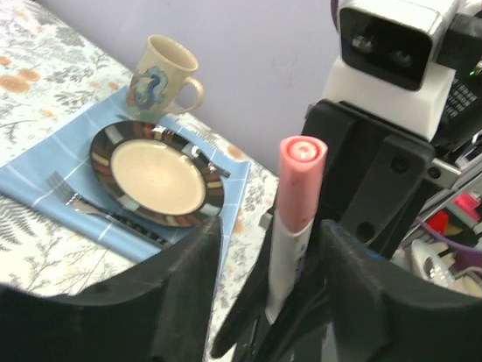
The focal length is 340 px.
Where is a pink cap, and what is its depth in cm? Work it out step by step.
Pixel: (302, 153)
Edge pixels: (279, 183), (320, 185)
Apparent size = √((320 − 279)² + (185 − 183)²) = 41 px
Actual size ≈ 1.2 cm
Depth = focal length × actual size ÷ apparent size = 340 × 1.2 ÷ 41 = 10.0 cm
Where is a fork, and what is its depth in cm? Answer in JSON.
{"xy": [63, 189], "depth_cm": 44.0}
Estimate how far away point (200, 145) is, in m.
0.708
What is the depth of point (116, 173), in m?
0.503
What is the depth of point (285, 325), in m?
0.145
